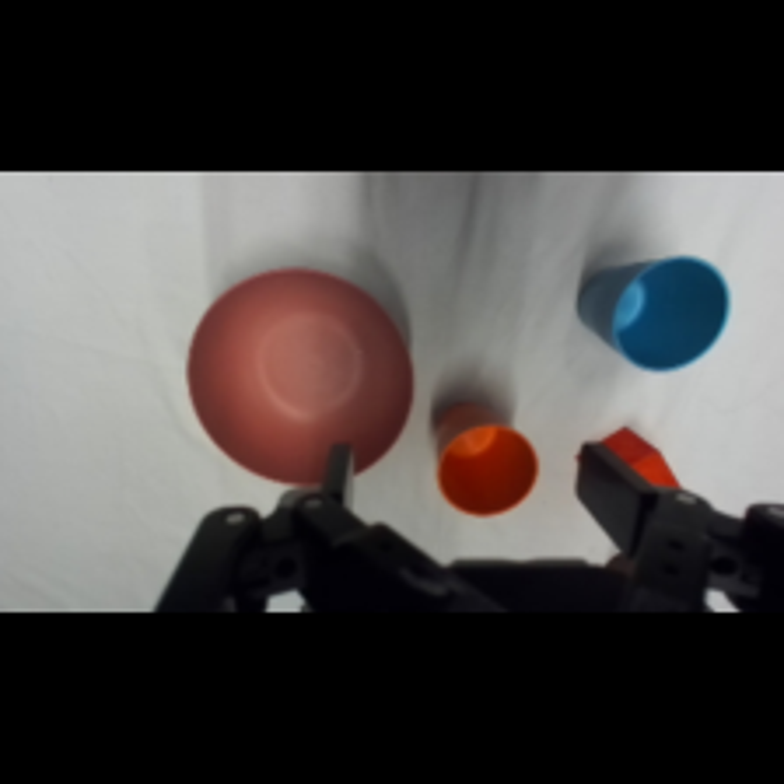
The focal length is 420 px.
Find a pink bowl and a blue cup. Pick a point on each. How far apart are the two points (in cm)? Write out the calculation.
Pink bowl: at (302, 372), depth ≈ 38.0 cm
Blue cup: at (656, 313), depth ≈ 35.1 cm
Difference in the image plane ≈ 30.3 cm
Depth difference = 38.0 − 35.1 = 2.9 cm
Total distance = √(difference in the image plane² + depth difference²) = √(30.3² + 2.9²) = 30.4 cm
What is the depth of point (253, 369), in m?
0.374
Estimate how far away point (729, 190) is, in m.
0.342
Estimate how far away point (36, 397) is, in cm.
38.7
